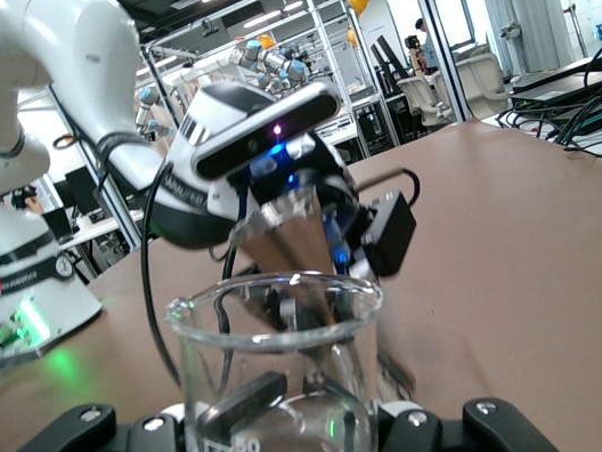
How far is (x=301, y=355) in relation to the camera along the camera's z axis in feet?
0.327

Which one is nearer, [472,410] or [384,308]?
[472,410]

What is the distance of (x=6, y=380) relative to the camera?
78.4 cm

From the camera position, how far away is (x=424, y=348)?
0.393m

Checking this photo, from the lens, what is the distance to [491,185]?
0.714 m

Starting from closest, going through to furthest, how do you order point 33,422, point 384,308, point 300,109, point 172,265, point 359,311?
1. point 359,311
2. point 300,109
3. point 384,308
4. point 33,422
5. point 172,265

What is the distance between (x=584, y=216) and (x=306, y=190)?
406 mm

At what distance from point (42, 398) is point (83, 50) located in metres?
0.493

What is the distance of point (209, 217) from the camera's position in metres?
0.334

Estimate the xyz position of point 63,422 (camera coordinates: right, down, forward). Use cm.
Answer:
(-5.4, 4.4, 10.4)

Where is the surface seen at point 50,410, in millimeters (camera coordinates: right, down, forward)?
(-327, 242, 601)

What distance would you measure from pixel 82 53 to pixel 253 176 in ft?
0.798

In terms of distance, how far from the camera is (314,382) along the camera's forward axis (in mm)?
101

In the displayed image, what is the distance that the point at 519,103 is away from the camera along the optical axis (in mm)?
1088

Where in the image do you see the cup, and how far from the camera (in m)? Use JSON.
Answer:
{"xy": [276, 369], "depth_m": 0.099}

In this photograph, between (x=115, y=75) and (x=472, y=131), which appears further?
(x=472, y=131)

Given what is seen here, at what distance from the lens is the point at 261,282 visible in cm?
16.3

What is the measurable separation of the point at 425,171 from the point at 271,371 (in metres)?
0.921
